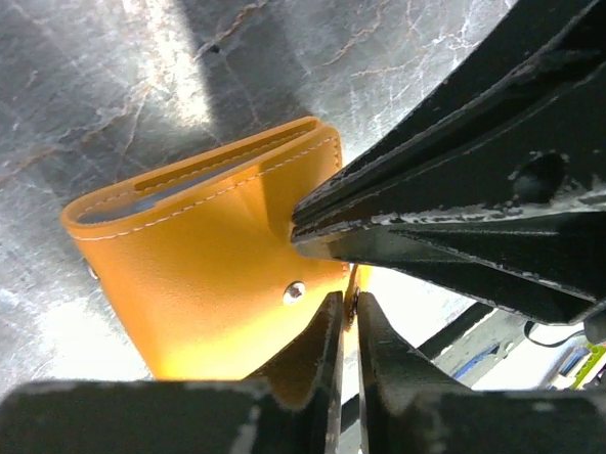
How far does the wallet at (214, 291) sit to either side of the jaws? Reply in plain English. Best guess: 38 mm left.
